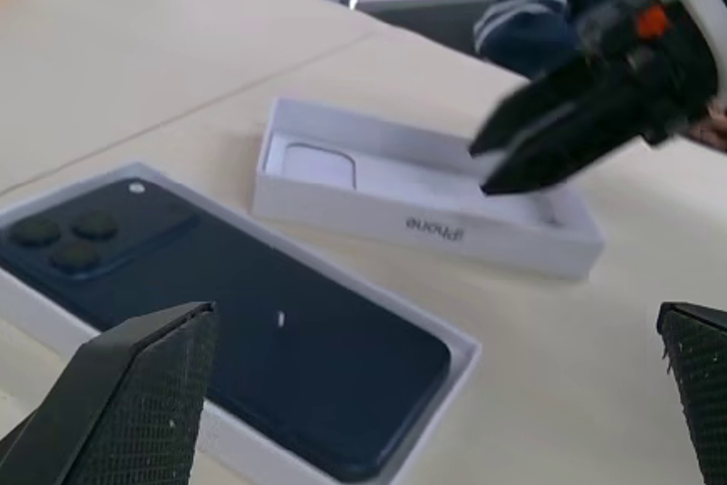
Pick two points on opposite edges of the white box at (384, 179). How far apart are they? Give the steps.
True size ~ 18.5 cm
Edges: (262, 155), (592, 221)
Size in pixels = sqrt((592 - 262)**2 + (221 - 155)**2) = 337 px
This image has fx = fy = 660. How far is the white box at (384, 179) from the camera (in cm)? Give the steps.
Distance from the camera = focal length * true size / size in pixels = 660 * 18.5 / 337 = 36.2 cm
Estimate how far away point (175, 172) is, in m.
0.334
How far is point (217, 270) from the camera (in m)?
0.253
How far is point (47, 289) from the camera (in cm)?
22.0
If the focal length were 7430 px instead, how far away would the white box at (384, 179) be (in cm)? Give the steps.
Distance from the camera = focal length * true size / size in pixels = 7430 * 18.5 / 337 = 407.9 cm
